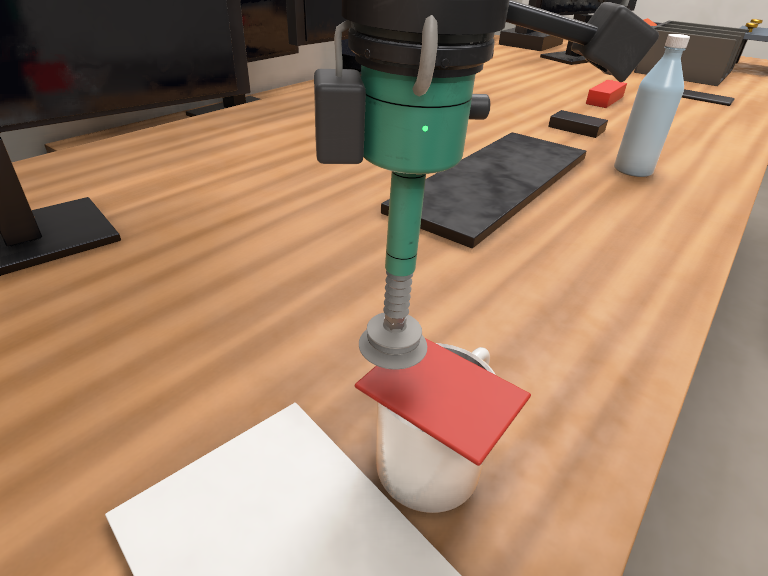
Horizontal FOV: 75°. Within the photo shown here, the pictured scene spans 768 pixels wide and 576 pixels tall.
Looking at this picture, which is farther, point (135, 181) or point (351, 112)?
point (135, 181)

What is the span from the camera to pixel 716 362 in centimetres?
160.6

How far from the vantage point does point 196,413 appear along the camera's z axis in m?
0.437

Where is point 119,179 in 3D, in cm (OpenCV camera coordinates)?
(-43.7, -17.9, 82.5)

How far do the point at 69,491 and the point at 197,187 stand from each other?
544 mm

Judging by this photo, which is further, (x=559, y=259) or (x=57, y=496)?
(x=559, y=259)

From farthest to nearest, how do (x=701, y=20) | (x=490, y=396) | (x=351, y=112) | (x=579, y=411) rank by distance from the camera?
(x=701, y=20) > (x=579, y=411) > (x=490, y=396) > (x=351, y=112)

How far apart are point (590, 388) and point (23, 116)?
0.688 m

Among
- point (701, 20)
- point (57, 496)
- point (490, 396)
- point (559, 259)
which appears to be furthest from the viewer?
point (701, 20)

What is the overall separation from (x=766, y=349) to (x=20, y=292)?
202.8cm

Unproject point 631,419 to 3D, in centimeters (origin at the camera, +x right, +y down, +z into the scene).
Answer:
(22.3, 11.8, 44.9)

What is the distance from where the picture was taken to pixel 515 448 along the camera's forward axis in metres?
0.419

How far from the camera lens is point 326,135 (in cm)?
22.3

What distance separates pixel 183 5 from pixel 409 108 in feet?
1.865

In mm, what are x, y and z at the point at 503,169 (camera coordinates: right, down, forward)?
(209, -208, 874)

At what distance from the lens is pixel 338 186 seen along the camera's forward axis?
83.4 cm

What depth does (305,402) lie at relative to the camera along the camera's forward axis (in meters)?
0.452

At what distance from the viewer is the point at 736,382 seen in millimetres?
1536

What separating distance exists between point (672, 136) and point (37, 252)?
122.0 cm

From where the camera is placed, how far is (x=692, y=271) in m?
0.657

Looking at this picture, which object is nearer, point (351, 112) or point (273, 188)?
point (351, 112)

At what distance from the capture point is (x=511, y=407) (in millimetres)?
326

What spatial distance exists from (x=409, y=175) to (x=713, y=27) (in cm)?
200.8
